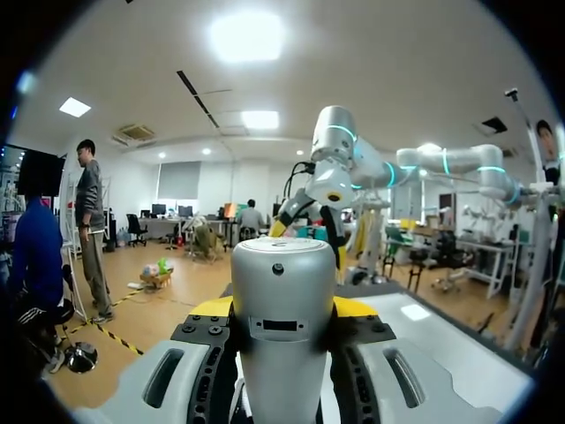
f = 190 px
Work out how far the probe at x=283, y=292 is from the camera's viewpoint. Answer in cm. That's 6.9 cm.
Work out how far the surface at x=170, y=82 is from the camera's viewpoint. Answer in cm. That's 155.4 cm.
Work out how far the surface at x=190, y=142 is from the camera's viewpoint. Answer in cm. That's 358.5 cm.
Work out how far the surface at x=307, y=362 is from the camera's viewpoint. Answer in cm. That's 7.0 cm.
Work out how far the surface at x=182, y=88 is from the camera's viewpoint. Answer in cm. That's 175.8 cm.
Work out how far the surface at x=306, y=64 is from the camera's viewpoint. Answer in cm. That's 152.1 cm.
